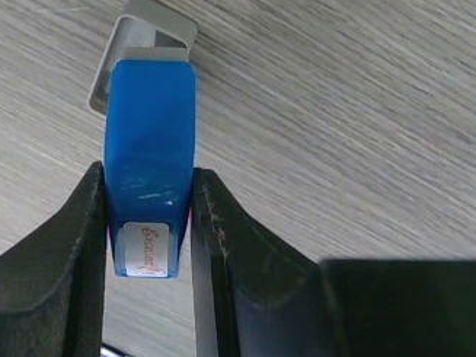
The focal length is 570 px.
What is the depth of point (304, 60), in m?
0.159
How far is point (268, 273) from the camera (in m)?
0.080
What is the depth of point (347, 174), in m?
0.185
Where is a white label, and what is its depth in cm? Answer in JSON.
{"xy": [146, 241], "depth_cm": 13.4}
